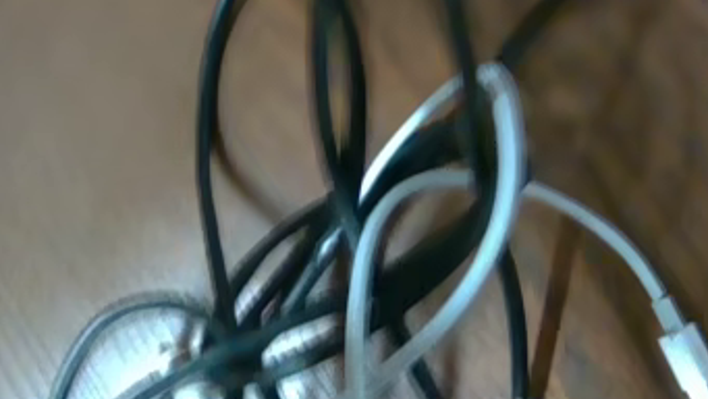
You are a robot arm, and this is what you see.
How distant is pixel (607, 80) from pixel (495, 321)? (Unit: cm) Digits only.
7.1
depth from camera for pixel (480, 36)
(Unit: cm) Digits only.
19.6
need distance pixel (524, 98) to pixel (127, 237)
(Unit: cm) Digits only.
12.9
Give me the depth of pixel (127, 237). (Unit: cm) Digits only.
21.5
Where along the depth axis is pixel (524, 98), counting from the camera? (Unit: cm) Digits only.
19.2
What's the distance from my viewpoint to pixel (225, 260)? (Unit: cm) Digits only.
20.7
